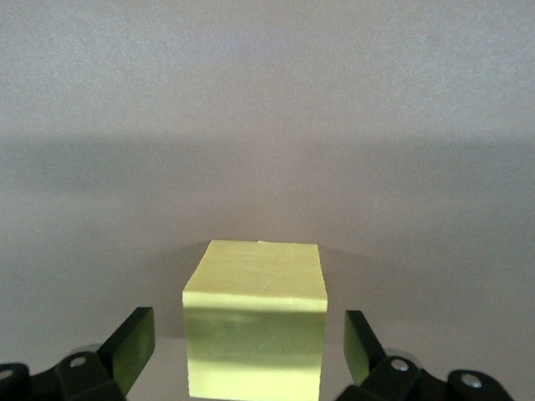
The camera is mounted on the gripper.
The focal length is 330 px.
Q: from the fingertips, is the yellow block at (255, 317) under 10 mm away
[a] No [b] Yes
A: [a] No
